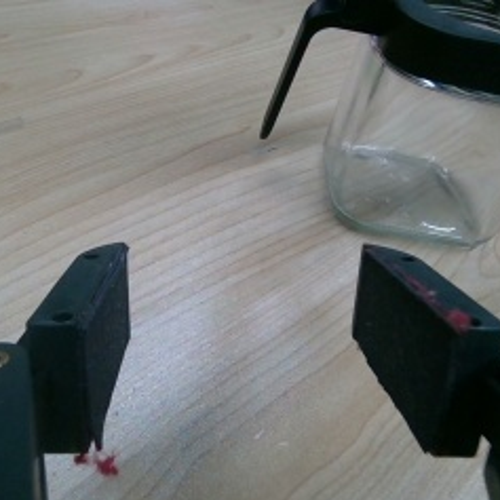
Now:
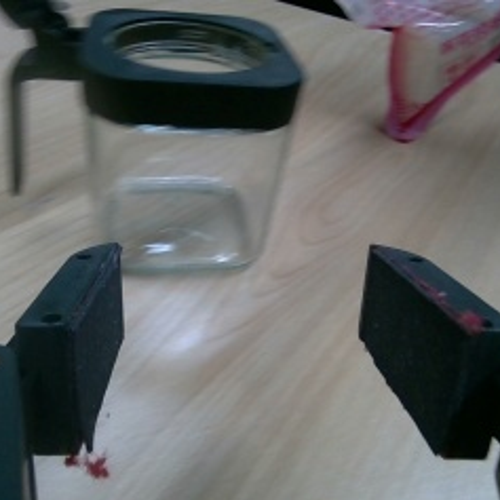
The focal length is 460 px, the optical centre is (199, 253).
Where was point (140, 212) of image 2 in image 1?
[399, 171]
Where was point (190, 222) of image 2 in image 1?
[445, 190]
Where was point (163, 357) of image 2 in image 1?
hidden
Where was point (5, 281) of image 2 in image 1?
[247, 215]
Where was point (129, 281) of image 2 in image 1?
[360, 237]
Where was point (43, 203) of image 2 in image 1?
[269, 151]
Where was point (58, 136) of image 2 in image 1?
[273, 90]
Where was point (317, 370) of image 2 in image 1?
out of view
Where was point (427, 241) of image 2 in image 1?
out of view
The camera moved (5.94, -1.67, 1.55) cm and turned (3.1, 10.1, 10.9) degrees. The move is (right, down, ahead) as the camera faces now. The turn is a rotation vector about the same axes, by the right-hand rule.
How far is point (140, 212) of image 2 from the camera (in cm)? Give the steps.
Match in image 1: (399, 171)
Lens distortion: small
Corrected for the turn = (399, 171) rotated by (-3.1, -10.1, -10.9) degrees = (292, 174)
Shift in x = 292 − 140 = 152 px
Pixels from centre = 292 − 199 = 93 px
Depth = (focal length × move right − pixels from centre × move ahead) ÷ shift = (460 × 5.94 − 93 × 1.55) ÷ 152 = (2732.4 − 144.15) ÷ 152 = 2588.25 ÷ 152 = 17.0 cm
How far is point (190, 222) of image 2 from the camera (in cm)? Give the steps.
Match in image 1: (445, 190)
Lens distortion: small
Corrected for the turn = (445, 190) rotated by (-3.1, -10.1, -10.9) degrees = (335, 184)
Shift in x = 335 − 190 = 145 px
Pixels from centre = 335 − 199 = 136 px
Depth = (focal length × move right − pixels from centre × move ahead) ÷ shift = (460 × 5.94 − 136 × 1.55) ÷ 145 = (2732.4 − 210.8) ÷ 145 = 2521.6 ÷ 145 = 17.4 cm
